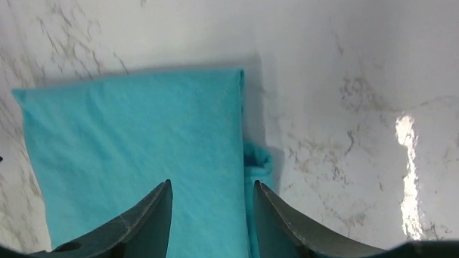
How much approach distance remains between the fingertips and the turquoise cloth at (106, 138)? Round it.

0.08 m

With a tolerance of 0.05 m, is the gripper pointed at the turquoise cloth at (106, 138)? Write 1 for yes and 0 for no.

0

